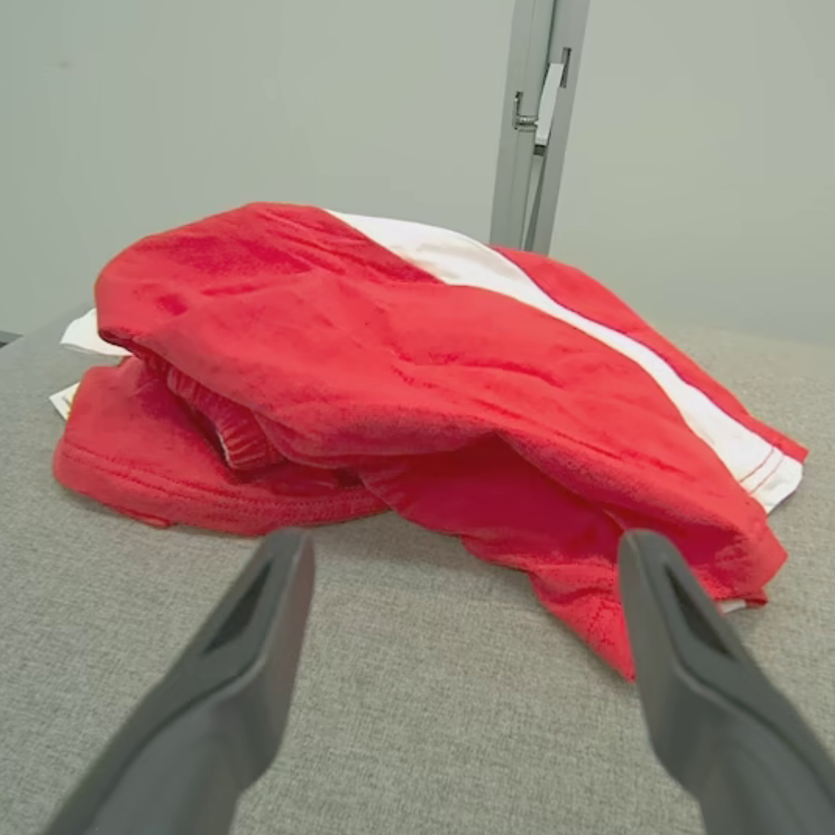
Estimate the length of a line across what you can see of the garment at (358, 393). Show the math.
True span ≈ 23.4 cm
Edges: (96, 309), (767, 524)
Span in the image = √((767 − 96)² + (524 − 309)²) = 705 px
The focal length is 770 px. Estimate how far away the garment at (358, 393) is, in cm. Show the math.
Distance = focal length × true span ÷ span in the image = 770 × 23.4 ÷ 705 = 25.6 cm
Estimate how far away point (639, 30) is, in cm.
64.9
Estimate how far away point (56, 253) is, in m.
0.878
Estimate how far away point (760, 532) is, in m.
0.235
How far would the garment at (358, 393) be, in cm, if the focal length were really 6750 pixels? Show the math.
Distance = focal length × true span ÷ span in the image = 6750 × 23.4 ÷ 705 = 224.0 cm
